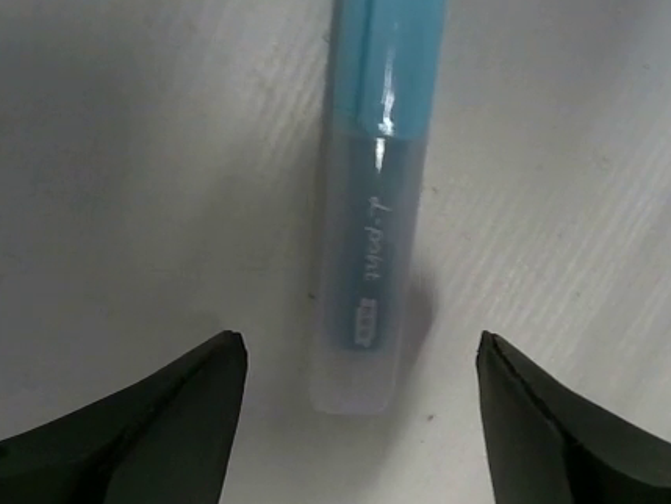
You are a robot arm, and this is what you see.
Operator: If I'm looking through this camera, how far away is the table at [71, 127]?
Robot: ~0.144 m
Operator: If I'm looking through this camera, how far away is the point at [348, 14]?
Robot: ~0.141 m
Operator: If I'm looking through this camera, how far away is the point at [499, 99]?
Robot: ~0.159 m
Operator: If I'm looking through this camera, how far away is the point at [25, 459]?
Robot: ~0.074 m
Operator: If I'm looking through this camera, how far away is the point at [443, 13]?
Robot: ~0.146 m
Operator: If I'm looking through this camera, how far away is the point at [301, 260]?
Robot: ~0.161 m
